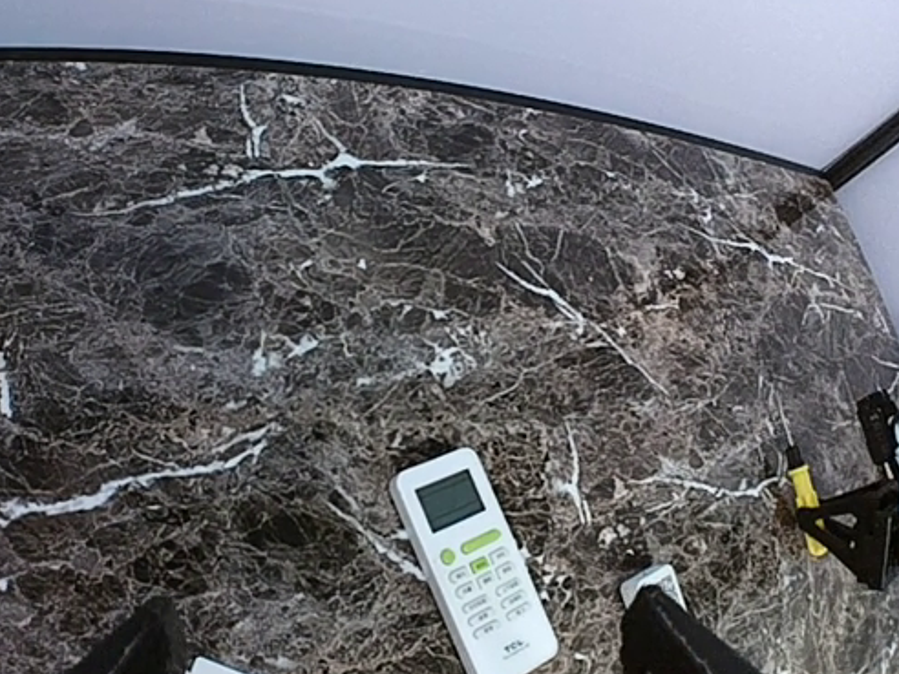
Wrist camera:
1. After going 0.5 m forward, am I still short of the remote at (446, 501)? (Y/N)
N
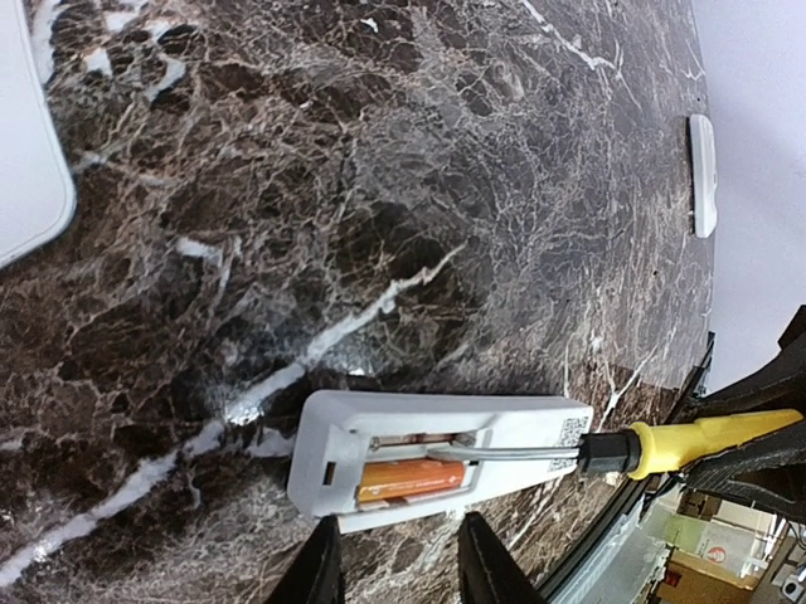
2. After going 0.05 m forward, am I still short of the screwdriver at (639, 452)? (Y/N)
N
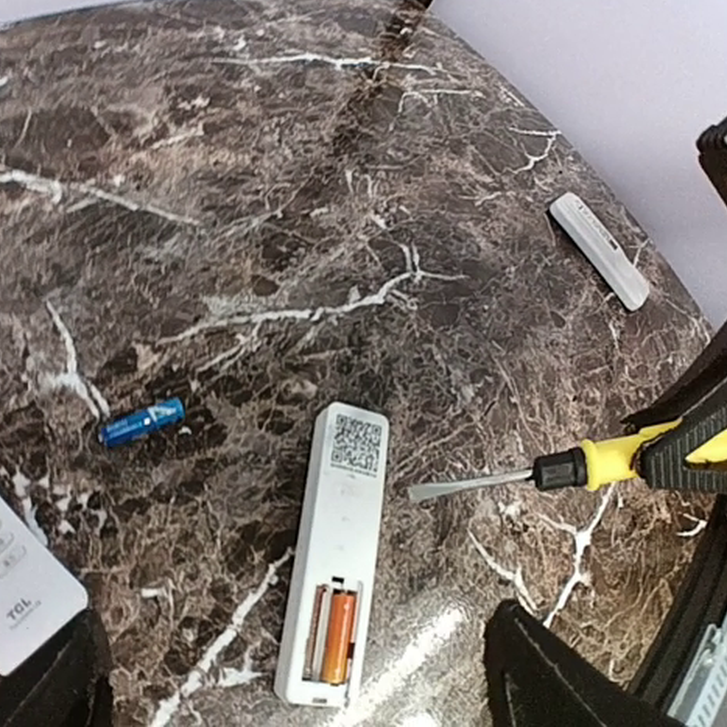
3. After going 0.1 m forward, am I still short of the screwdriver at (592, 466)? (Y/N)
N
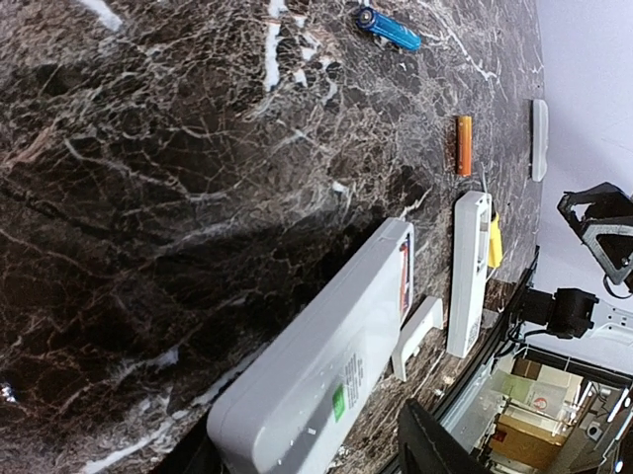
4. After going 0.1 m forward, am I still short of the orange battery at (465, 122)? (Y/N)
Y
